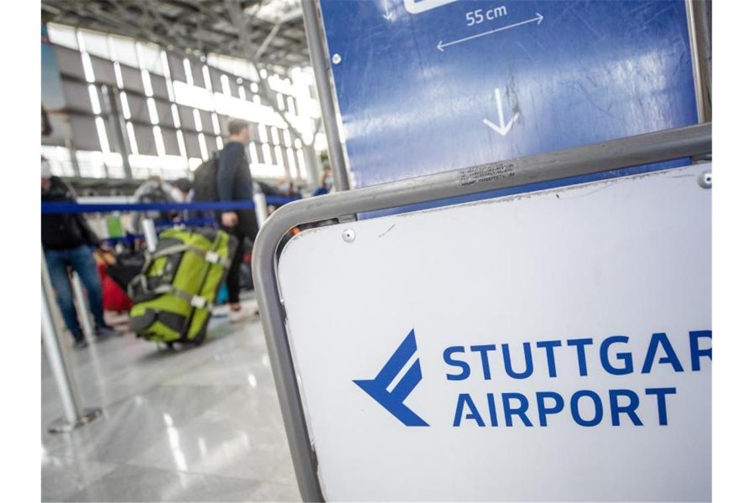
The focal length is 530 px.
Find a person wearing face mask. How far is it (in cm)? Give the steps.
Position in the image: (236, 191)
Edge pixels: (236, 119), (236, 320)
Span in pixels = 320 − 119 = 201 px
Actual span ≈ 158.4 cm
Distance = focal length × actual span / span in pixels = 530 × 158.4 / 201 = 417.7 cm
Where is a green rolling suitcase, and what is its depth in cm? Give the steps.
Position in the image: (179, 284)
Edge pixels: (149, 340), (209, 228)
Span in pixels = √((209 − 149)² + (340 − 228)²) = 127 px
Actual span ≈ 85.9 cm
Distance = focal length × actual span / span in pixels = 530 × 85.9 / 127 = 358.5 cm
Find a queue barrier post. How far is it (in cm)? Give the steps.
Position in the image: (61, 365)
Edge pixels: (43, 253), (75, 427)
Span in pixels = √((75 − 43)² + (427 − 253)²) = 177 px
Actual span ≈ 85.1 cm
Distance = focal length × actual span / span in pixels = 530 × 85.1 / 177 = 254.8 cm
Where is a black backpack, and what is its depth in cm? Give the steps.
Position in the image: (206, 180)
Edge pixels: (203, 201), (213, 152)
Span in pixels = √((213 − 203)² + (201 − 152)²) = 50 px
Actual span ≈ 40.3 cm
Distance = focal length × actual span / span in pixels = 530 × 40.3 / 50 = 427.2 cm
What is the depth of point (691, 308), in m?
1.21
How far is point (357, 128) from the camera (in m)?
1.84
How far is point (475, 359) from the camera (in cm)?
129.3
